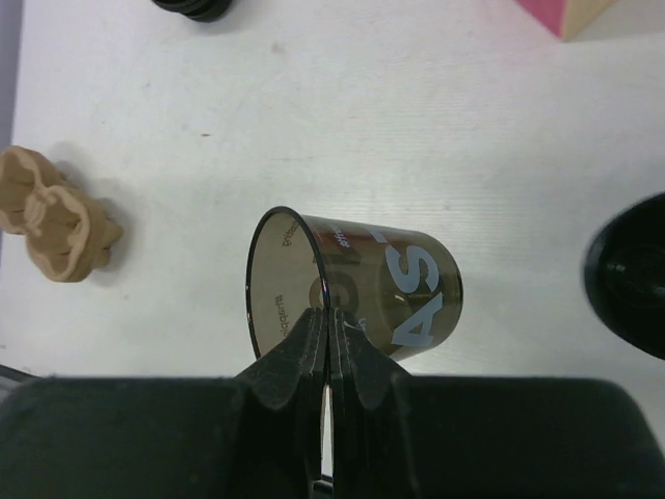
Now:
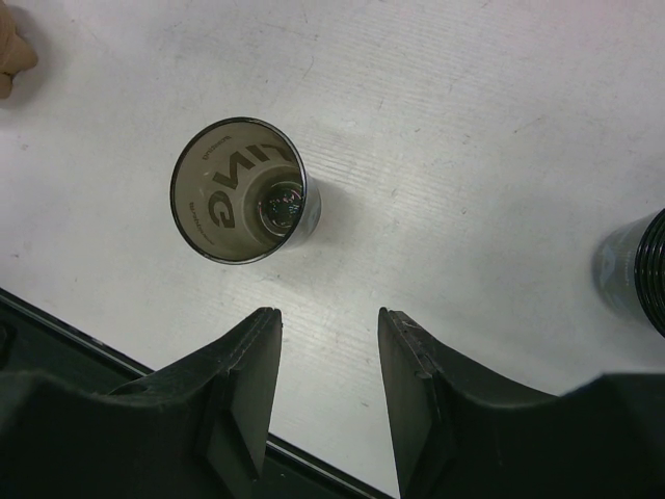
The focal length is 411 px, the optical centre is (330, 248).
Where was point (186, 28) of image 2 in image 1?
[217, 179]
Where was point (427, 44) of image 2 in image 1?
[396, 139]
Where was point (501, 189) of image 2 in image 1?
[488, 237]
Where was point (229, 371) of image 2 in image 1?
on the gripper
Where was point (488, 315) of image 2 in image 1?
[511, 344]
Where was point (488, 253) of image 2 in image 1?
[494, 291]
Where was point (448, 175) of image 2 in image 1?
[442, 236]
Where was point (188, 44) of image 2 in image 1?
[221, 190]
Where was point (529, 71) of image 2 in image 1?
[481, 136]
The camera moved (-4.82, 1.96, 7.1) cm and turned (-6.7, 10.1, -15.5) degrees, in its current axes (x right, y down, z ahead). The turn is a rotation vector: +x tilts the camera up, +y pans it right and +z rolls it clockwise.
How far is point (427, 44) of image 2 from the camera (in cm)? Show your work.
Match in image 1: (396, 139)
Lens distortion: small
Without the rotation = (396, 139) rotated by (6.7, -10.1, 15.5) degrees = (358, 101)
Parallax in x = 358 - 427 = -69 px
Pixels from centre = 358 - 330 = 28 px
Depth = (focal length * move right - pixels from centre * move ahead) / parallax = (411 * (-4.82) - 28 * 7.1) / (-69) = (-1981.02 - 198.8) / (-69) = -2179.82 / (-69) = 31.6 cm
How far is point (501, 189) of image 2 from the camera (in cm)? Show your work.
Match in image 1: (488, 237)
Lens distortion: small
Without the rotation = (488, 237) rotated by (6.7, -10.1, 15.5) degrees = (414, 222)
Parallax in x = 414 - 501 = -87 px
Pixels from centre = 414 - 330 = 84 px
Depth = (focal length * move right - pixels from centre * move ahead) / parallax = (411 * (-4.82) - 84 * 7.1) / (-87) = (-1981.02 - 596.4) / (-87) = -2577.42 / (-87) = 29.6 cm
